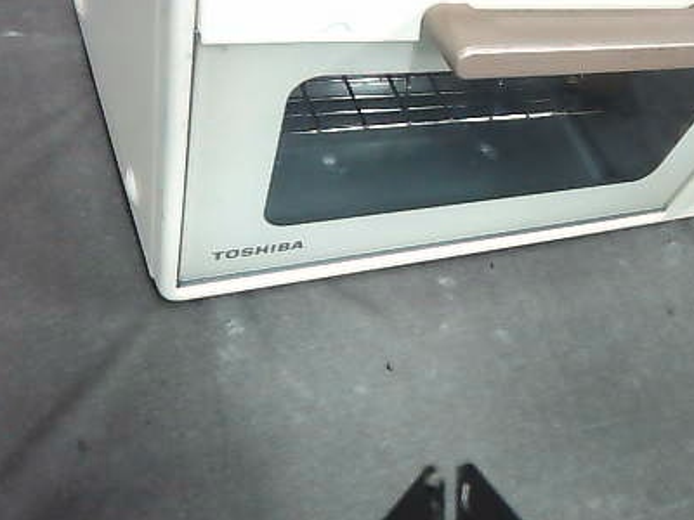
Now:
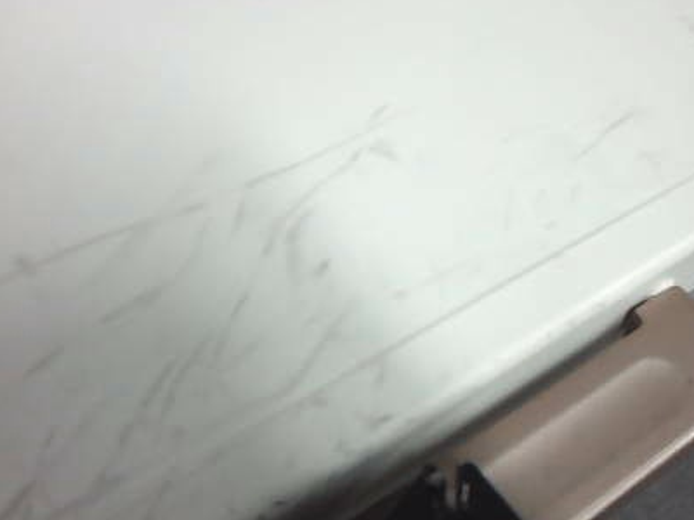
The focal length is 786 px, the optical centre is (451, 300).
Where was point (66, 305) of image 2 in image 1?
out of view
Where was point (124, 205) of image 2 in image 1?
out of view
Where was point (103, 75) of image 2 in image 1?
out of view
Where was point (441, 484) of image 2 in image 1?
on the gripper
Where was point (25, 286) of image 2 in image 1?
out of view
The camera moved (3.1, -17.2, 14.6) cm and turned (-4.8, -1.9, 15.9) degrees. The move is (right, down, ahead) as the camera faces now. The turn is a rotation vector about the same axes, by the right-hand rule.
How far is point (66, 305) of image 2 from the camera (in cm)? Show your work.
Same point in image 1: out of view, so can't triangulate
Depth by eye: about 12.5 cm
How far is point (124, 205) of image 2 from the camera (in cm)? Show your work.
Same point in image 1: out of view, so can't triangulate
Depth by eye: about 13.7 cm
